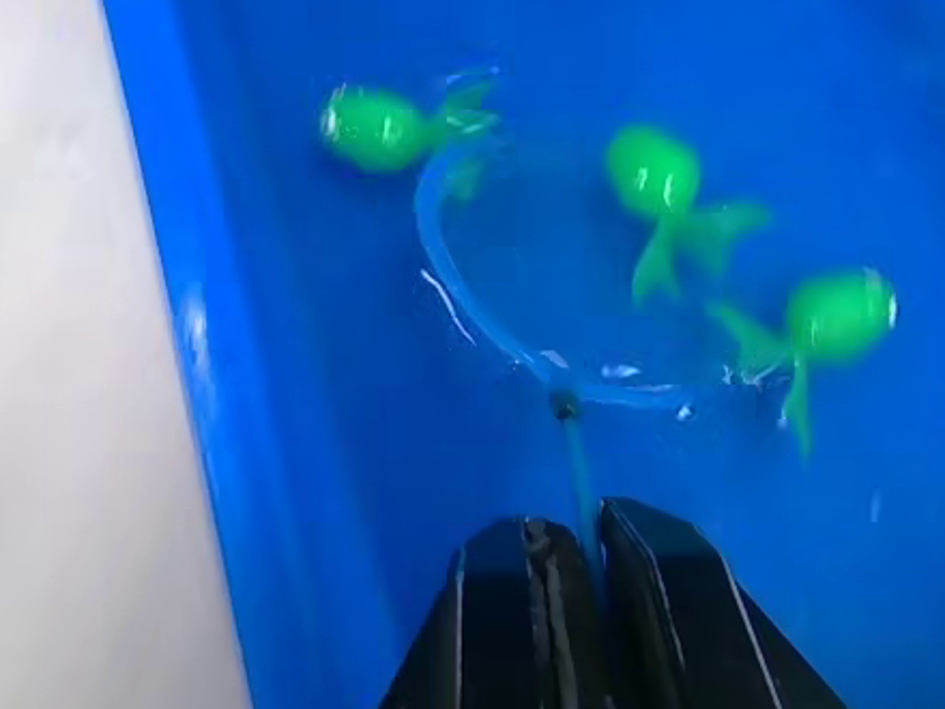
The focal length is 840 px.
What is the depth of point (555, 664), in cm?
6.7
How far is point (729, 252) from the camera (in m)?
0.166
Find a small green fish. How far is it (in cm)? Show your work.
Pixel: (842, 314)
Edges: (770, 371), (888, 281)
Size in the image = √((888 − 770)² + (371 − 281)²) = 148 px
Actual size ≈ 3.0 cm
Distance = focal length × actual size / size in the image = 840 × 3.0 / 148 = 17.0 cm
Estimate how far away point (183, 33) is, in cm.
11.5
